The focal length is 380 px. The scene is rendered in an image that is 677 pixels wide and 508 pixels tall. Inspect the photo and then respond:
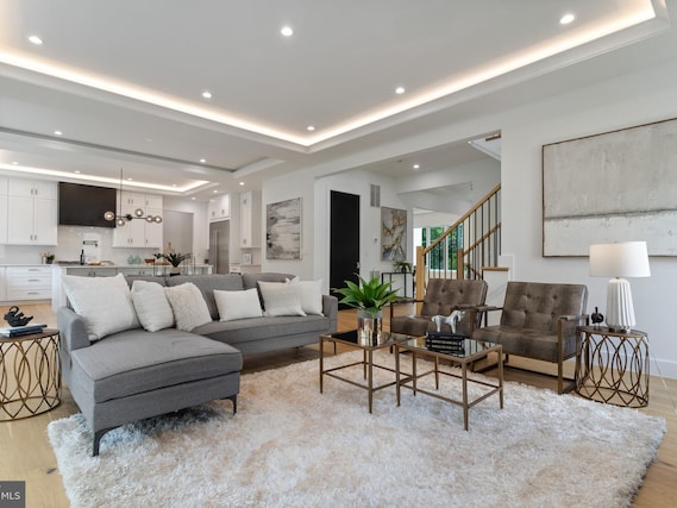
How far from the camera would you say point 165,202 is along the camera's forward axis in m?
10.0

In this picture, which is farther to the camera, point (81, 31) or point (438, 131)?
point (438, 131)

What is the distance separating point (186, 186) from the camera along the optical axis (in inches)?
367

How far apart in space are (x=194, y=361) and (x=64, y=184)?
26.7ft

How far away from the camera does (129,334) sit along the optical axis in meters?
2.77

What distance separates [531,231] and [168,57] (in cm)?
411

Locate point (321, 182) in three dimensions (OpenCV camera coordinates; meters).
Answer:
(-0.33, -1.36, 7.16)

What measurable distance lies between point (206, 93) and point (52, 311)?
5416 millimetres

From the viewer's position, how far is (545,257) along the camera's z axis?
4.08m

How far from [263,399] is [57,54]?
11.9 feet

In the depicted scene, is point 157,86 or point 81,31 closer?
point 81,31

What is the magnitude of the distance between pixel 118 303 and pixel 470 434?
105 inches

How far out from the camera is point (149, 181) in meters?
8.71

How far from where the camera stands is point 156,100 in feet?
14.6

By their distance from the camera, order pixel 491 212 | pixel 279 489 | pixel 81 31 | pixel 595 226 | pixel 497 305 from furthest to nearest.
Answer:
pixel 491 212 → pixel 497 305 → pixel 595 226 → pixel 81 31 → pixel 279 489

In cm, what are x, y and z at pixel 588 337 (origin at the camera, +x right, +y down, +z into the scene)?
(192, 64, 299)

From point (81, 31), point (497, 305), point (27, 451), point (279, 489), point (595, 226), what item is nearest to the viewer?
point (279, 489)

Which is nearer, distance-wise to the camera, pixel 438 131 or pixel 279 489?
pixel 279 489

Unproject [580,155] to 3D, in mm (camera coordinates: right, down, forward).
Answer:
(2380, -976, 3819)

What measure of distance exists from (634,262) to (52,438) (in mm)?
3970

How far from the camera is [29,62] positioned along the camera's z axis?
3.53 m

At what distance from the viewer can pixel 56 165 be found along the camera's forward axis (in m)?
7.19

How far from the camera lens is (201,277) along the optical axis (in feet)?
12.7
